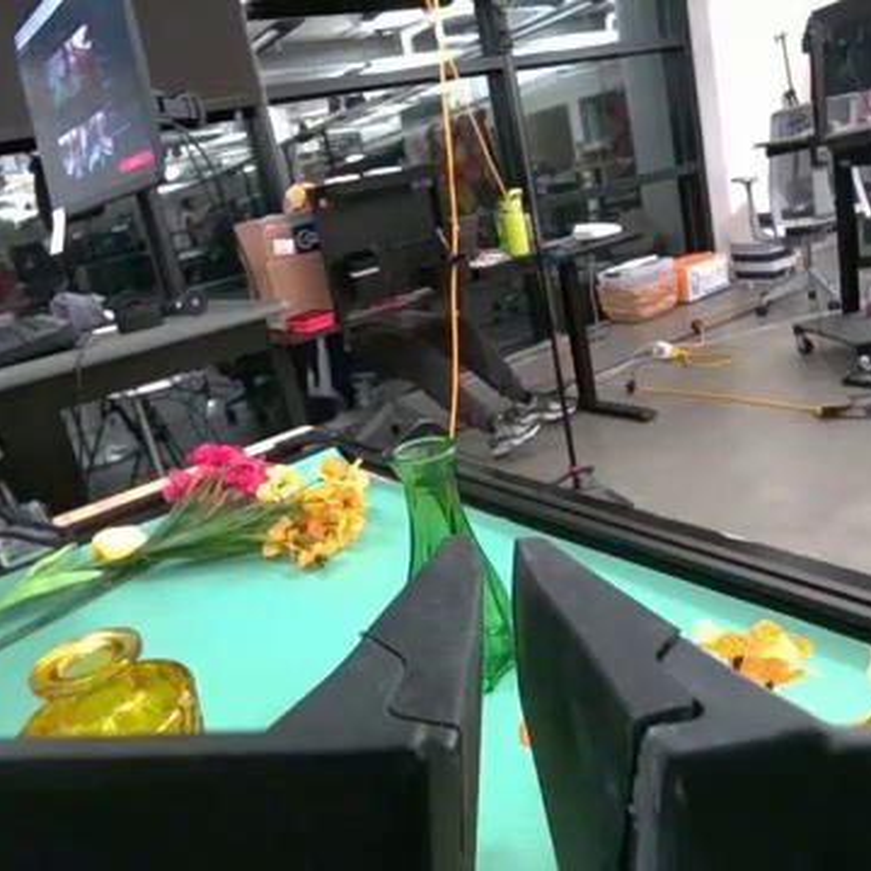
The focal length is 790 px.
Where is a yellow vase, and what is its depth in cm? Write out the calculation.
Position in the image: (117, 693)
Edge pixels: (30, 683), (192, 683)
Size in the image = 192 - 30 = 162 px
True size ≈ 6.2 cm
Distance from the camera = focal length · true size / size in the image = 790 · 6.2 / 162 = 30.2 cm
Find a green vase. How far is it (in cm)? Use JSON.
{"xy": [424, 458], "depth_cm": 35.1}
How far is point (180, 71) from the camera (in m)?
3.273
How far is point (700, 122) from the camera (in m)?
5.169
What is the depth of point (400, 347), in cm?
324.6
